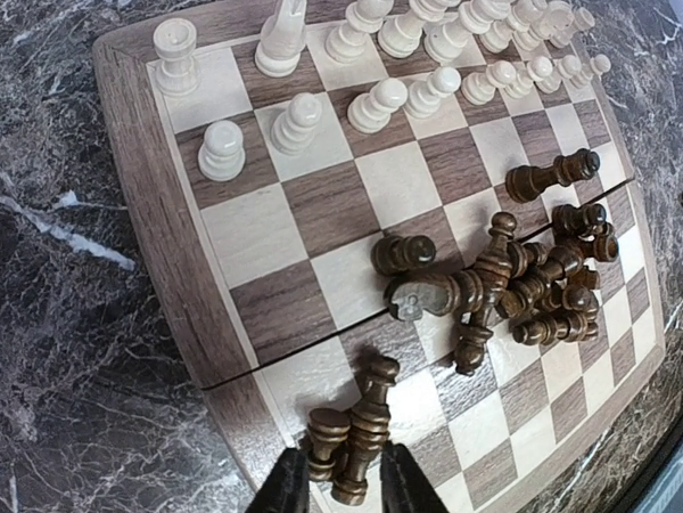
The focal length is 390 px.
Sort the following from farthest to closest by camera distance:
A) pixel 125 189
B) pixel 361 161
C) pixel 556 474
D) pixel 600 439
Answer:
pixel 600 439 > pixel 556 474 > pixel 361 161 > pixel 125 189

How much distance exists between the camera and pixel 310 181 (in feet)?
0.465

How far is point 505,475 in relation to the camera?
0.167 meters

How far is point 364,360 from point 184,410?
78 mm

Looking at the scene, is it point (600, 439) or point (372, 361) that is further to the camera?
point (600, 439)

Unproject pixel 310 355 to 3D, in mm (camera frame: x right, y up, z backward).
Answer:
(-11, -36, -138)

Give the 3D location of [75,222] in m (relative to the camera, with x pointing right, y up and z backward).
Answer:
(-0.109, 0.014, -0.135)

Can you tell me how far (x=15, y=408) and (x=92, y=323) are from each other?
0.194 feet

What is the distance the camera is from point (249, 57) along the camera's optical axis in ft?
0.448

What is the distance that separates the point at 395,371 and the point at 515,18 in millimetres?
168

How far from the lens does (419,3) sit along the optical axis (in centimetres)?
12.5

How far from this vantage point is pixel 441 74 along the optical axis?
133 mm

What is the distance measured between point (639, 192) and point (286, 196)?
9.48 inches

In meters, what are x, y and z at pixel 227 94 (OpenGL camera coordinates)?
(-0.043, 0.060, -0.133)

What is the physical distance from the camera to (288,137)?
13.0 centimetres

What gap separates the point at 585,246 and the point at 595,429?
122 mm

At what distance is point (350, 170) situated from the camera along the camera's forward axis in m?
0.147

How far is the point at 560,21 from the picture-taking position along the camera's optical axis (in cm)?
15.7

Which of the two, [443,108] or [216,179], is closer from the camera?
[216,179]

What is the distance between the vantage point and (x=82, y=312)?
134 mm

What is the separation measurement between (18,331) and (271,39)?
154 mm

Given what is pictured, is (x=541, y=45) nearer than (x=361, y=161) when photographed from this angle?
No

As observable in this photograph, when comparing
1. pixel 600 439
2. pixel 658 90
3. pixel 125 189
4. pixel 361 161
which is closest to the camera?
pixel 125 189
